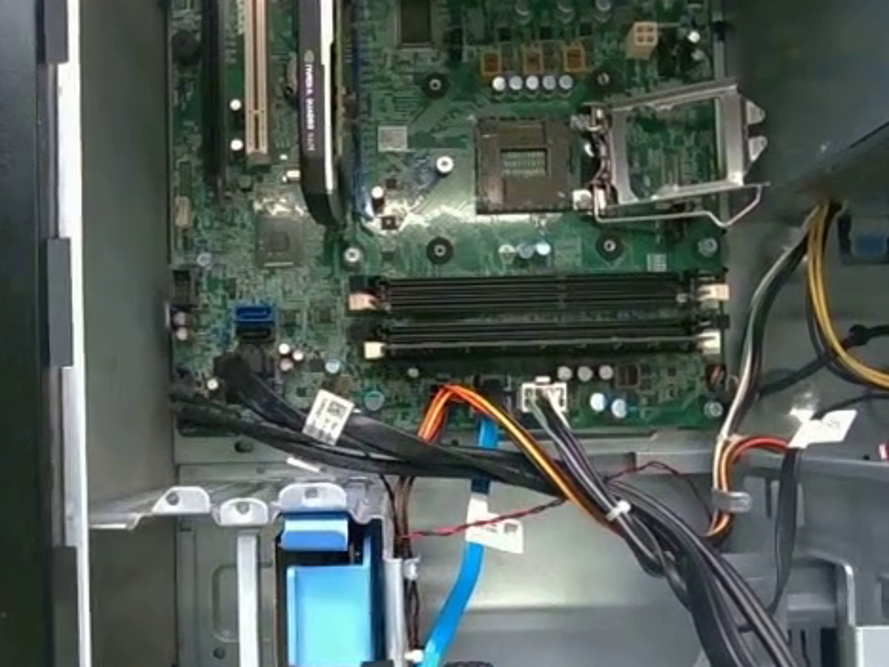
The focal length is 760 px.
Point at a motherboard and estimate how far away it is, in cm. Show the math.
Location: (492, 154)
Edges: (171, 186), (741, 186)
Apparent span = 741 - 171 = 570 px
Physical span ≈ 24.4 cm
Depth = focal length · physical span / apparent span = 760 · 24.4 / 570 = 32.5 cm
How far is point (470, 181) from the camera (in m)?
0.337
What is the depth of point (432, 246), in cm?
33.6
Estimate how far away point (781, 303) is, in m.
0.339
